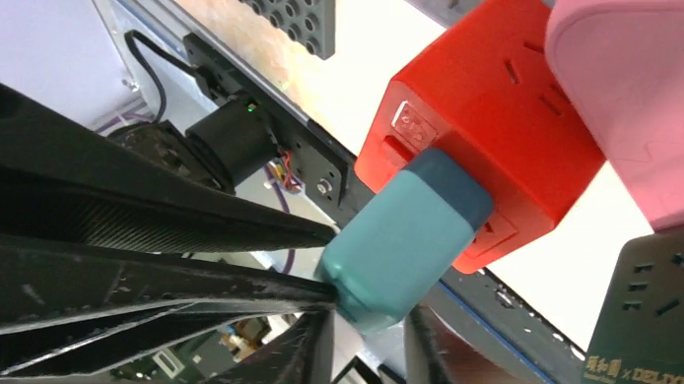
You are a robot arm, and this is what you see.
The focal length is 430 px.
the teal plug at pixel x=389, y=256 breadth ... 25 millimetres
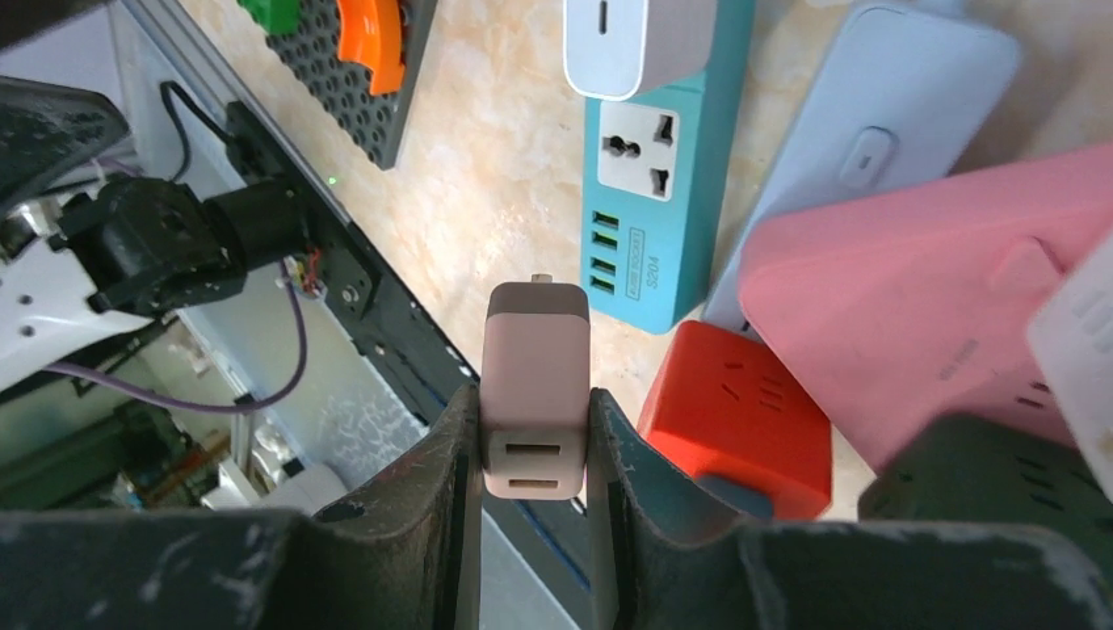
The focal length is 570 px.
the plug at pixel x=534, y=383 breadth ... 25 millimetres
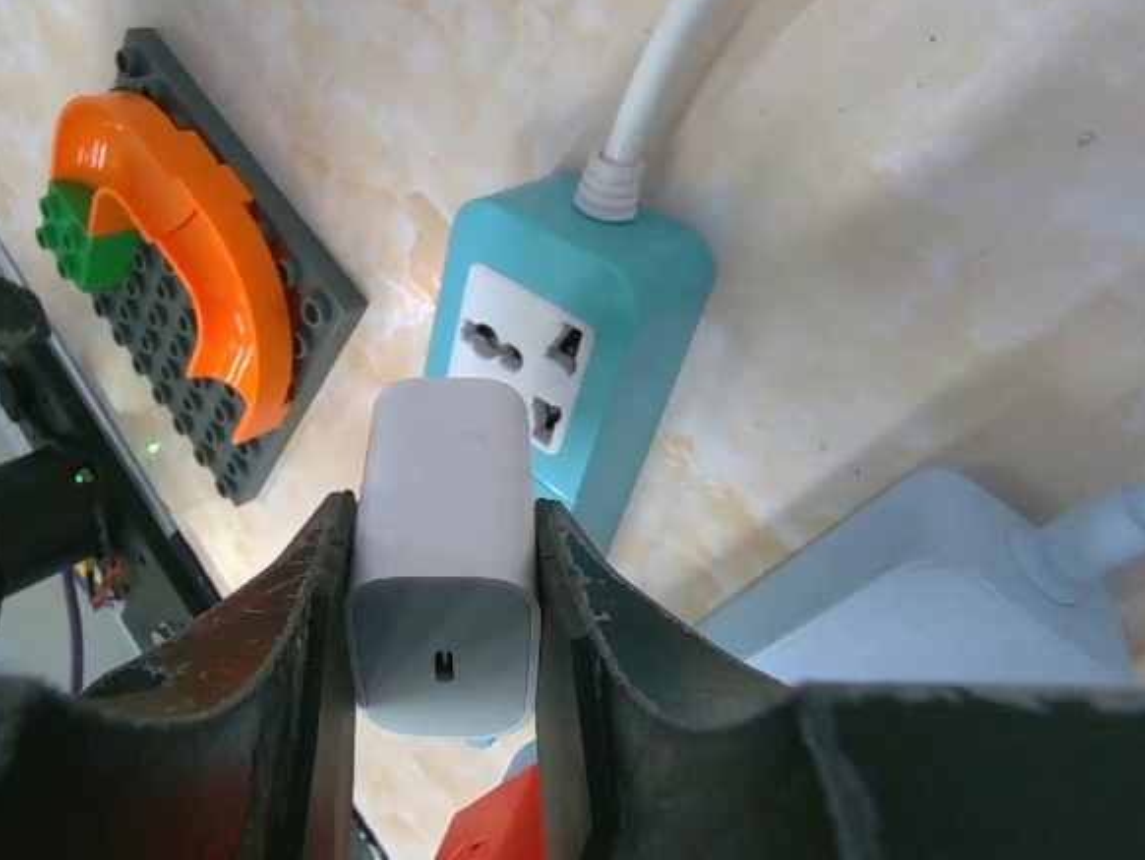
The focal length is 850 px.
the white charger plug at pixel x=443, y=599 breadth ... 25 millimetres
